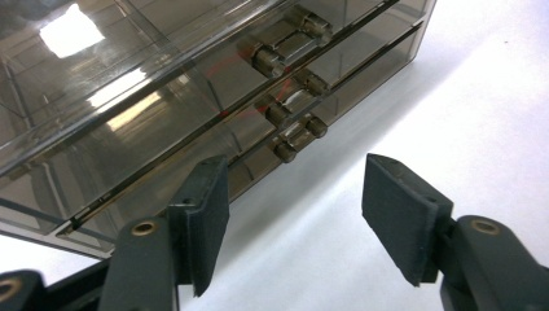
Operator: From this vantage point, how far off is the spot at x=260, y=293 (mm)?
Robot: 148 mm
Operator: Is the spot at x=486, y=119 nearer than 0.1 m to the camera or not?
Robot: no
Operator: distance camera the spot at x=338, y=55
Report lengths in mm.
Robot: 146 mm
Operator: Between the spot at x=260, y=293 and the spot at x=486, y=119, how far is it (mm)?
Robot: 179 mm
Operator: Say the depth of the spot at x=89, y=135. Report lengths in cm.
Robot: 8.6 cm
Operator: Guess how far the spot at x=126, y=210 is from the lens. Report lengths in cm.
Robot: 11.9 cm
